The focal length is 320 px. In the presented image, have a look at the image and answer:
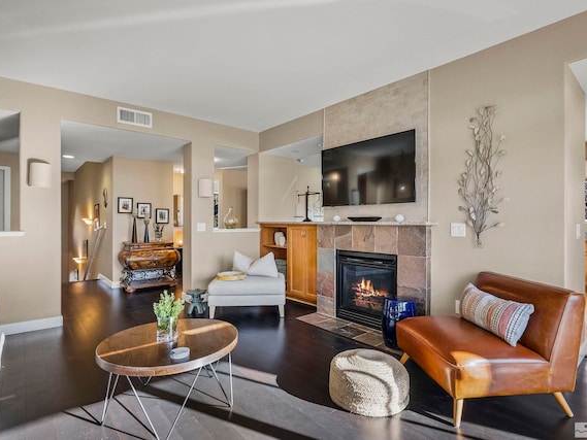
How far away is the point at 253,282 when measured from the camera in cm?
408

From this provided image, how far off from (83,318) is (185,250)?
1531 mm

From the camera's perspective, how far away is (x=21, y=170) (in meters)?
3.69

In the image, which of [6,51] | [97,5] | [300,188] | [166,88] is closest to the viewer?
[97,5]

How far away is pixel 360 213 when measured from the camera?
4045mm

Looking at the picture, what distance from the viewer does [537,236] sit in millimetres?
2563

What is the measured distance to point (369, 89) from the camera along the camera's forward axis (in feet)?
12.4

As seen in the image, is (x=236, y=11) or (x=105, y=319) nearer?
(x=236, y=11)

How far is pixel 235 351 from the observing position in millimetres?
3006

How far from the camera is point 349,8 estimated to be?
2.35 metres

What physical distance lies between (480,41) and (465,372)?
8.77ft

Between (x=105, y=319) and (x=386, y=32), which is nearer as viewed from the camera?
(x=386, y=32)

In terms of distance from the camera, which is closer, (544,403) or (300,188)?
(544,403)

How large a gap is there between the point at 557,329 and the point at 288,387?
1795 millimetres

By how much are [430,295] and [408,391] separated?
4.45 feet

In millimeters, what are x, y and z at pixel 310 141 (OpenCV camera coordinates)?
(254, -1179, 4880)

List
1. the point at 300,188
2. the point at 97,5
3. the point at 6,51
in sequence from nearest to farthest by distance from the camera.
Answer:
the point at 97,5, the point at 6,51, the point at 300,188

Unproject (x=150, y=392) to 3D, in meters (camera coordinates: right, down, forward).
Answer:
(-1.00, 1.21, 2.33)

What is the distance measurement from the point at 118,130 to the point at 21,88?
1.00 meters

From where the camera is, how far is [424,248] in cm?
322

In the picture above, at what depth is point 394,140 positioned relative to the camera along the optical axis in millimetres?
3544

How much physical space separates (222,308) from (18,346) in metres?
2.10

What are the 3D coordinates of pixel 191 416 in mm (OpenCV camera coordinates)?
(-627, 1216, 2033)
